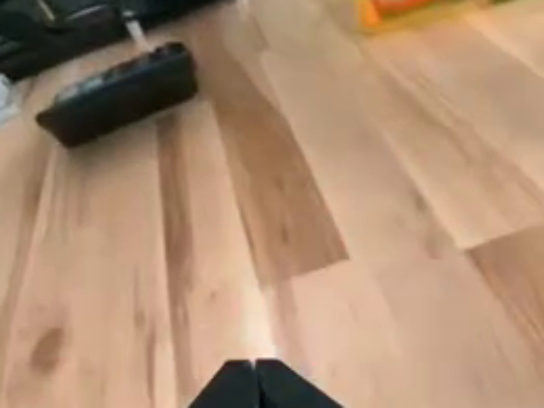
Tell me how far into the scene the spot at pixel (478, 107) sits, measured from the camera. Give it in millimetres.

387

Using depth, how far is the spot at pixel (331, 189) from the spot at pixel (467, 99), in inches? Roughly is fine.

4

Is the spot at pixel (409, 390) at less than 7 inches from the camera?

no

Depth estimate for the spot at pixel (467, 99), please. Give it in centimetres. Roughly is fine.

40

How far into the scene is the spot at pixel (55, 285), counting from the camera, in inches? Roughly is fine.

14

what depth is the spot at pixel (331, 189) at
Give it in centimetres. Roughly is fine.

37

